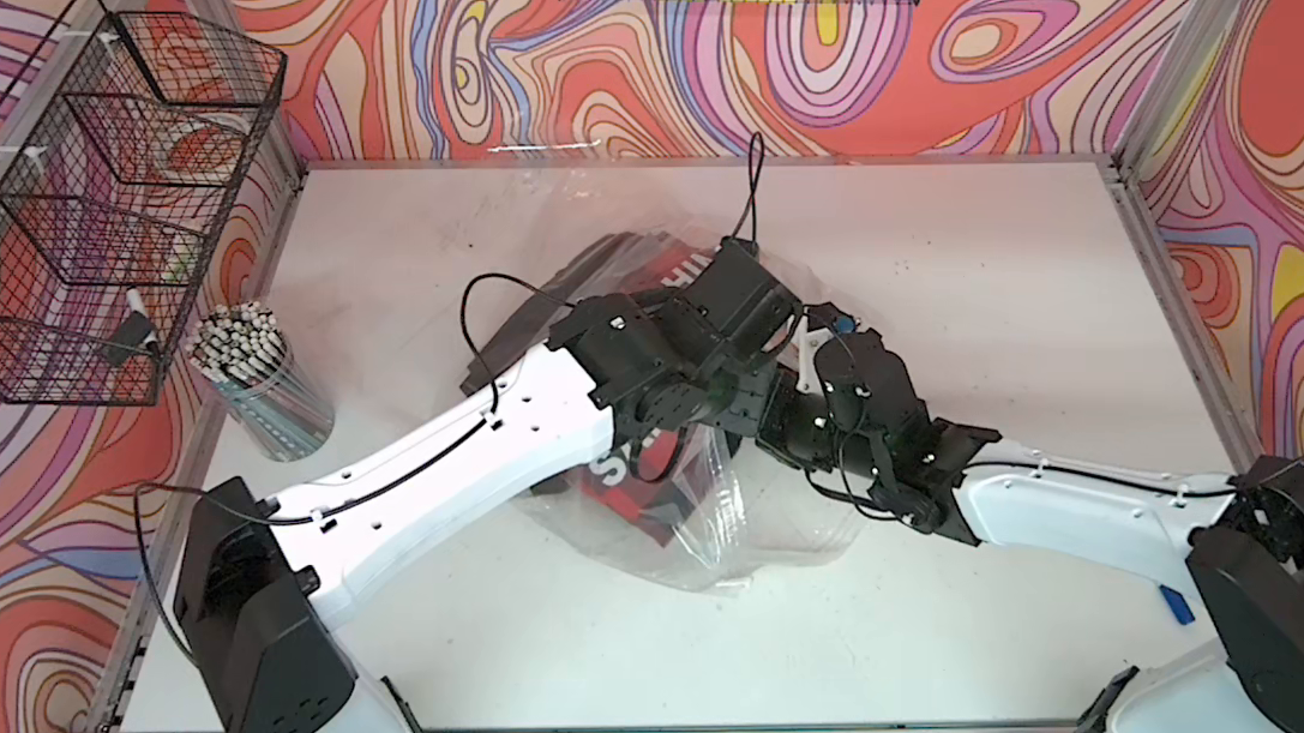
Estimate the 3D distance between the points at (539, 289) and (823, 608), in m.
0.457
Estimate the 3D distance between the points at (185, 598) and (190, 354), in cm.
41.8
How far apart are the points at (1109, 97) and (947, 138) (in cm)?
21.7
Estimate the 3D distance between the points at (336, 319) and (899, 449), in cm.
70.7
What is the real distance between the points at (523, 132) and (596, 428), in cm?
80.8
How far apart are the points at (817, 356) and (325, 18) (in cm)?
77.0
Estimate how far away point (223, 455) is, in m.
0.954
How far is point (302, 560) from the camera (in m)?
0.421
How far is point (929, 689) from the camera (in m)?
0.833
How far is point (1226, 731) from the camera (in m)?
0.540
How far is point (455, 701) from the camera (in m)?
0.834
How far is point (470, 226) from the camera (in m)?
1.168
